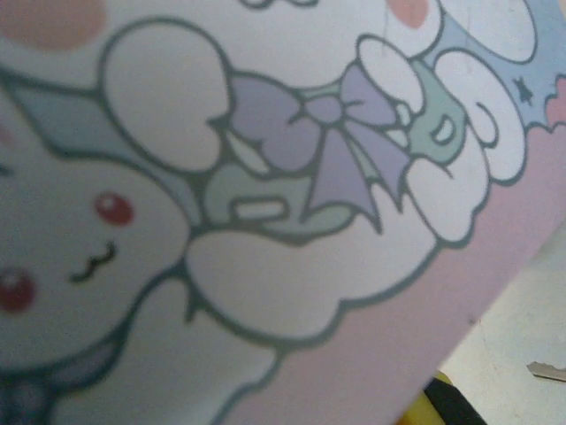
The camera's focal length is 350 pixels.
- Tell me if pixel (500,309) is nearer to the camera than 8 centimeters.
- No.
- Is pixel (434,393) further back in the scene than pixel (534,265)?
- No.
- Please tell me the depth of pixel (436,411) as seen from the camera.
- The depth is 5.4 centimeters.
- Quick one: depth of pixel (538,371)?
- Close to 18.1 centimeters.
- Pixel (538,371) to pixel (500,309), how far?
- roughly 4.2 centimeters
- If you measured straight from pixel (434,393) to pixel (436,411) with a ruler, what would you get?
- approx 0.4 centimeters
